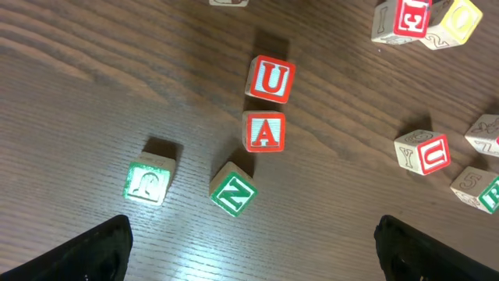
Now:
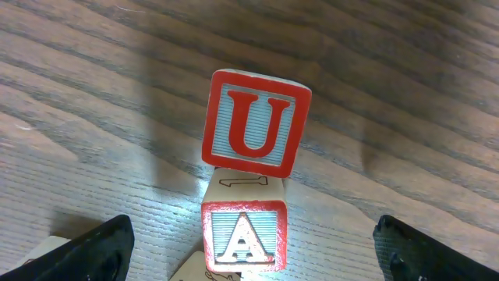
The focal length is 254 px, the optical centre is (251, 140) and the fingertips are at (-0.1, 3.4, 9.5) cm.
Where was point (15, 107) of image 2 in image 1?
[140, 73]
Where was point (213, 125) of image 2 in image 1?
[256, 77]
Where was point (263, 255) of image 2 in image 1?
[273, 142]
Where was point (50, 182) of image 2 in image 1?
[149, 117]
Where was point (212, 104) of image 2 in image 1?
[256, 69]
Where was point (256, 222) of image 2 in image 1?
[271, 124]
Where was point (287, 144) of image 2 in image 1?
[285, 86]
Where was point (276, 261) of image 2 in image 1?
[278, 145]
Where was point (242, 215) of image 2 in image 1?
[265, 120]
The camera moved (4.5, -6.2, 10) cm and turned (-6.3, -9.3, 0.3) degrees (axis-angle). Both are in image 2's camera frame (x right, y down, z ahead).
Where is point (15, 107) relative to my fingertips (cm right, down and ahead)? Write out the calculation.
Match in image 1: (140, 73)
Lens distortion: small
Corrected for the turn = (140, 73) rotated by (6.3, 9.3, -0.3) degrees = (183, 47)
Parallax in x = 183 − 15 = 168 px
Pixels from centre = 183 − 251 = -68 px
Depth = (focal length × move right − pixels from centre × move ahead) / parallax = (254 × 4.5 − (-68) × 10) / 168 = (1143 − (-680)) / 168 = 1823 / 168 = 10.9 cm
Right of the camera ≈ -10.3 cm
Down from the camera ≈ -1.4 cm
Offset = (right, down, depth) − fingertips = (-10.3, -1.4, 10.9) − (-0.1, 3.4, 9.5) = (-10.2, -4.8, 1.4) cm
Would closing now pinch that exact spot? no
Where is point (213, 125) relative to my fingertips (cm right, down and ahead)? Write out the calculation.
Match in image 1: (256, 77)
Lens distortion: small
Corrected for the turn = (256, 77) rotated by (6.3, 9.3, -0.3) degrees = (298, 45)
Parallax in x = 298 − 213 = 85 px
Pixels from centre = 298 − 251 = 47 px
Depth = (focal length × move right − pixels from centre × move ahead) / parallax = (254 × 4.5 − 47 × 10) / 85 = (1143 − 470) / 85 = 673 / 85 = 7.9 cm
Right of the camera = (x − centre x) × depth / focal length = (213 − 251) × 7.9 / 254 = -1.2 cm
Down from the camera = (y − centre y) × depth / focal length = (125 − 140) × 7.9 / 254 = -0.5 cm
Offset = (right, down, depth) − fingertips = (-1.2, -0.5, 7.9) − (-0.1, 3.4, 9.5) = (-1.1, -3.9, -1.6) cm
Would closing now pinch that exact spot? no
